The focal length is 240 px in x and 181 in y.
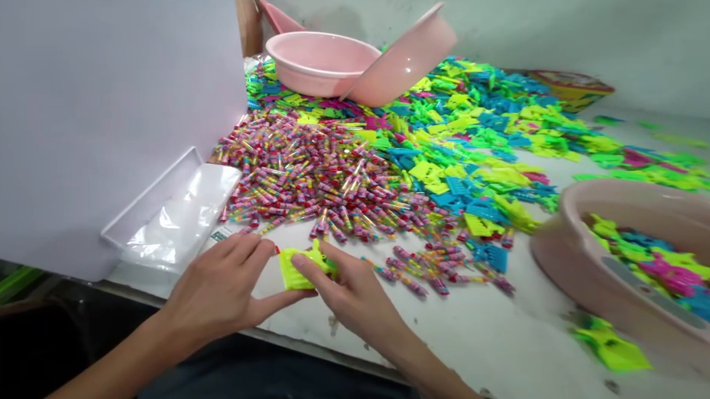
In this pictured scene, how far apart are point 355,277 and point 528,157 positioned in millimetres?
752

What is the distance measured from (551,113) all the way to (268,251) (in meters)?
1.009

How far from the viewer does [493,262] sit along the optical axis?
0.507 m

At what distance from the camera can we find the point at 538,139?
0.832 meters

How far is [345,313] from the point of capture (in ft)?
0.765

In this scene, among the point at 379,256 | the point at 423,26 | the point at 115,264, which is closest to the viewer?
the point at 115,264

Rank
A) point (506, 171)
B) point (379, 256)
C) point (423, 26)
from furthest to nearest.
point (506, 171), point (423, 26), point (379, 256)

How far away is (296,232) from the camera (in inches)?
16.98

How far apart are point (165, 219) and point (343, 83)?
59.6cm

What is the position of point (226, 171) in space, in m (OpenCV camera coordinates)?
(-0.245, -0.069, 0.416)

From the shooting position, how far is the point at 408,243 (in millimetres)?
484

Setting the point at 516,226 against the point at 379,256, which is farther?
the point at 516,226

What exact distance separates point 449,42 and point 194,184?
69.1 centimetres

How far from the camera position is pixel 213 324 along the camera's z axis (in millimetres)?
207

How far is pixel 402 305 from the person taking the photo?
41.0 centimetres

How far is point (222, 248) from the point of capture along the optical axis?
0.741ft

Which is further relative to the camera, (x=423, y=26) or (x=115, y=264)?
(x=423, y=26)

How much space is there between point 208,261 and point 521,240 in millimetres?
544

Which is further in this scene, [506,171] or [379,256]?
[506,171]

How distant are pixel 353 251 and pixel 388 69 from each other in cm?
54.1

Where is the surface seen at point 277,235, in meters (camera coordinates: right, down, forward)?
(-0.134, 0.083, 0.415)

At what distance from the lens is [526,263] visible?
0.531 metres

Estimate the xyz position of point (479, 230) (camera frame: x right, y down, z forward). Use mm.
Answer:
(202, 64, 525)
